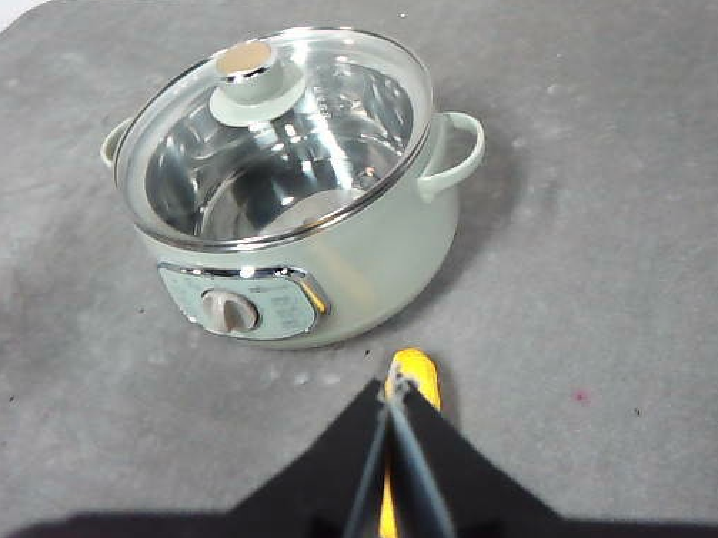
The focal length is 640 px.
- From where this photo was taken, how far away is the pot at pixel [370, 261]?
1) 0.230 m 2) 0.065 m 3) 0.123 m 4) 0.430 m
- 4) 0.430 m
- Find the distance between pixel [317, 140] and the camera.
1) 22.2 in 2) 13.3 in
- 1) 22.2 in
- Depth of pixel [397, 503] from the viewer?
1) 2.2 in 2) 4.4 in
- 2) 4.4 in
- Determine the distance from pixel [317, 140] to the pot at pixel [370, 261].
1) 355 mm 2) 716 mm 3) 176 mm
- 3) 176 mm
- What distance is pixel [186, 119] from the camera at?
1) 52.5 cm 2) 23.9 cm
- 1) 52.5 cm
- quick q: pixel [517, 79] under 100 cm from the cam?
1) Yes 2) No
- 1) Yes
